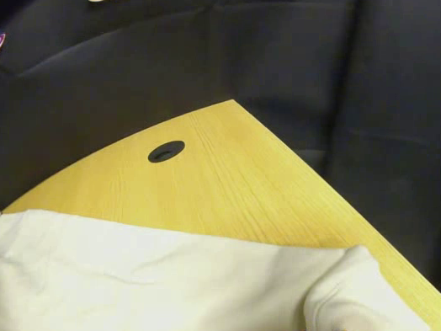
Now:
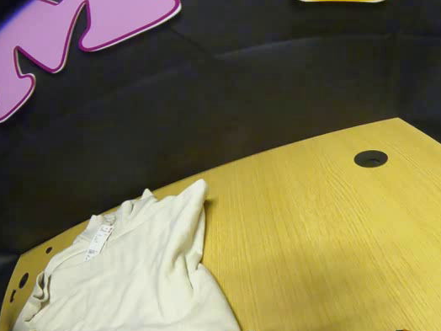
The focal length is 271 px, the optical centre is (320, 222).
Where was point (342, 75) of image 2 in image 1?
[147, 63]
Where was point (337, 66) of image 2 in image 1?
[140, 55]
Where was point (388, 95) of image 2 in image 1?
[212, 77]
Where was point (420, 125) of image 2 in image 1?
[252, 105]
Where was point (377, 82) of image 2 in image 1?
[192, 64]
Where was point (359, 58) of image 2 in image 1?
[166, 41]
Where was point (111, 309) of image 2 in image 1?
out of view
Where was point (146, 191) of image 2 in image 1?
out of view
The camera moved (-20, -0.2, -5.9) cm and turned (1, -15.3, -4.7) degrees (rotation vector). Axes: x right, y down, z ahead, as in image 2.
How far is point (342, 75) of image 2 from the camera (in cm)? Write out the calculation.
In image 1: (147, 63)
Lens distortion: too large to triangulate
Depth ≈ 41.4 cm
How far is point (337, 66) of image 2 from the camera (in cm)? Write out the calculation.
In image 1: (140, 55)
Lens distortion: too large to triangulate
Depth ≈ 39.6 cm
